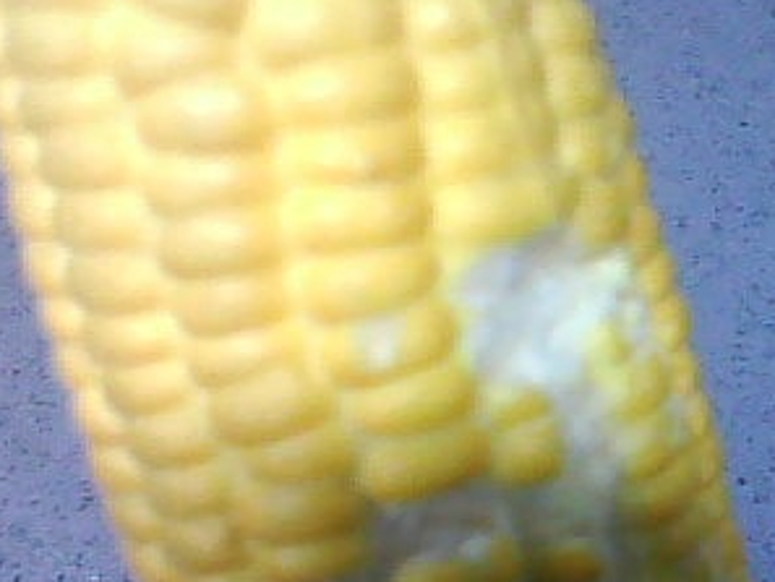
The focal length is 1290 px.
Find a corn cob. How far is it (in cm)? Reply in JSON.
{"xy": [350, 267], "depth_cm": 8.0}
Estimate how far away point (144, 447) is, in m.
0.086
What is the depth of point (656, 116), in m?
0.545
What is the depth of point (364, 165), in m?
0.079
